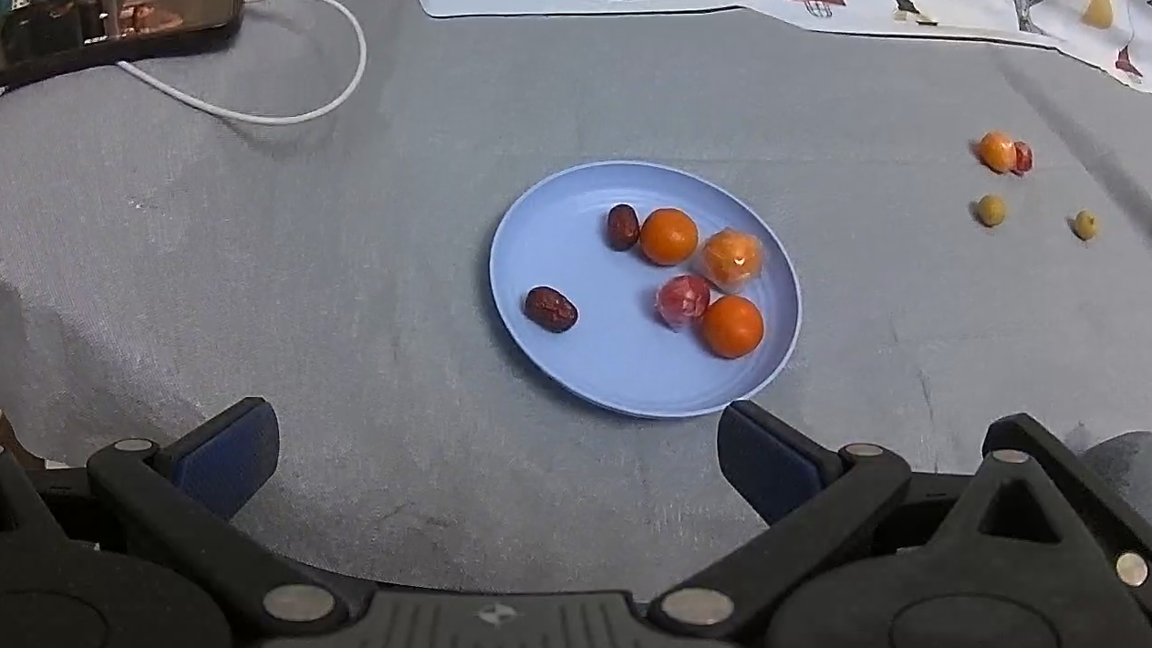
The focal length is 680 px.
Question: As a diptych made by cutting this image in two, which panel omits the phone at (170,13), left or right?
Answer: right

Question: Held up as a printed transparency and seen from its reverse side, which side of the phone would the orange fruit at (667,235) be on, left or right?
Answer: left

Question: Zoomed in at the top of this image and scrolling down, which of the orange fruit at (667,235) or the phone comes into view first?
Answer: the phone

Question: In a y-up frame laid over the photo, is the y component of the offset vector from the plastic-wrapped orange at (732,256) toward the phone positive or negative?
Answer: positive

Question: If held right in front of the wrist camera, which would block more of the view, the orange fruit at (667,235) or the blue plate at (616,359)?
Answer: the blue plate

